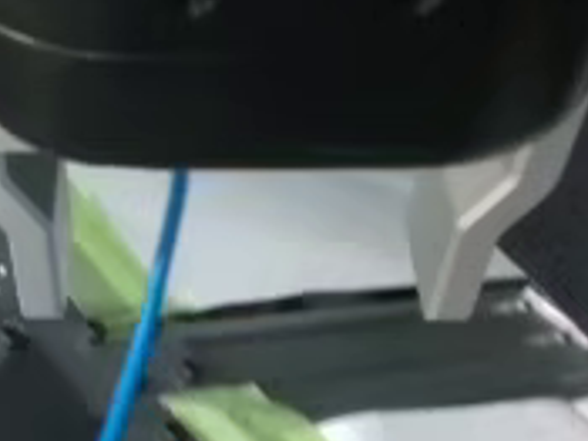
Looking at this photo, would you say pixel <562, 328> is nearer to the camera than pixel <233, 425>? Yes or no?
Answer: No.
How far away from the viewer does pixel <206, 217> sit in millimeters?
Answer: 536
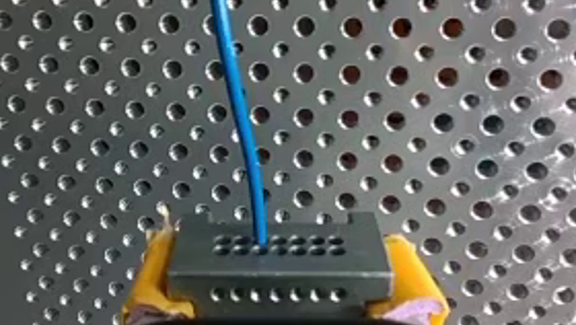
Looking at this photo, would you say pixel <155, 13> is nearer to the camera than pixel <264, 303>? Yes or no?
Answer: No.
How far away from the viewer does pixel <402, 87> sit in millimeters?
Answer: 268
